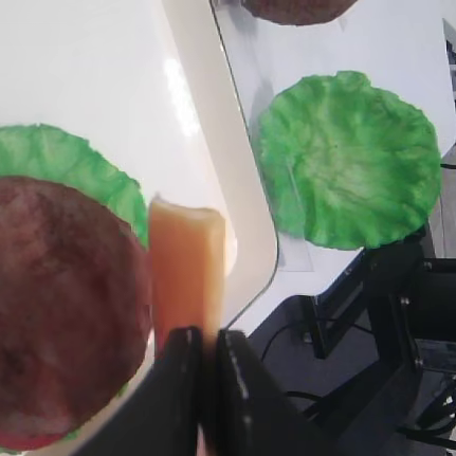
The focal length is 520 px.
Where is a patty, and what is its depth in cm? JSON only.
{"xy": [28, 322], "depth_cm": 17.4}
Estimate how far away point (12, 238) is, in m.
0.17
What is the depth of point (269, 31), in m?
0.35
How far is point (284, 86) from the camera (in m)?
0.37
